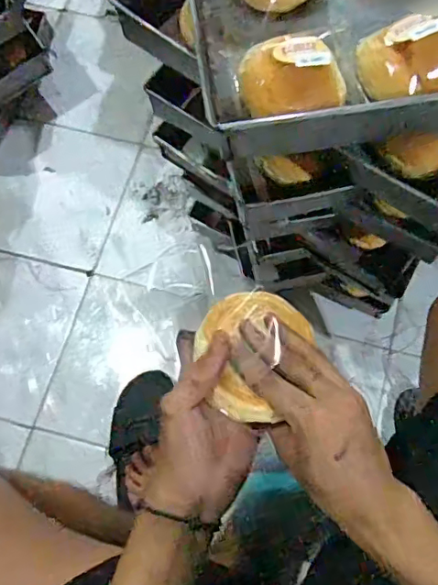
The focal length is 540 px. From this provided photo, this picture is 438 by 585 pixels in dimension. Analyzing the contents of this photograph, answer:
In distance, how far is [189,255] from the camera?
46.50 inches

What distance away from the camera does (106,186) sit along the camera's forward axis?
48.57 inches

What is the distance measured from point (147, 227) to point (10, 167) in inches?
14.13

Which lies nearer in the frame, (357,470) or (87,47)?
(357,470)

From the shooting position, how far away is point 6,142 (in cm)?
126.8

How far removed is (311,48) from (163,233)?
0.768 metres

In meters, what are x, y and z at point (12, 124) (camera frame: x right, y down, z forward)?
(-0.471, -0.389, 1.274)

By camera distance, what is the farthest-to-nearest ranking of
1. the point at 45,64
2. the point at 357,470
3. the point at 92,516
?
the point at 45,64
the point at 92,516
the point at 357,470

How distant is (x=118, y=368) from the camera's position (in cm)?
113.0

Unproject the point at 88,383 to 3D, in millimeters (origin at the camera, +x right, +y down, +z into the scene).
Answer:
(-255, 178, 1121)

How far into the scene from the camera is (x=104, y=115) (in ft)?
4.235

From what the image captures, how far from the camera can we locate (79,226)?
3.981ft

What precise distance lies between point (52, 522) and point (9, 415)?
0.589 metres

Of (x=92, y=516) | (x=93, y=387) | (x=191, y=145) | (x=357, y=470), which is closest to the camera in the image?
(x=357, y=470)

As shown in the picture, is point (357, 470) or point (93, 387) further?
point (93, 387)

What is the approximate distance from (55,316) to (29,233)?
0.665ft

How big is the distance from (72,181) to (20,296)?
0.281 metres

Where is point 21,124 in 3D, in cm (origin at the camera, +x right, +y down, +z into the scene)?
(-45.2, -39.2, 127.9)

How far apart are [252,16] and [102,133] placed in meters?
0.828

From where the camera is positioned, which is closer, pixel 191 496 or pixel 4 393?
pixel 191 496

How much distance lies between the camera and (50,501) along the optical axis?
2.004ft

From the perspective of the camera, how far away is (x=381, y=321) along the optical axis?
107.1cm

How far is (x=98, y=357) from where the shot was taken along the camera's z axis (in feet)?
3.722
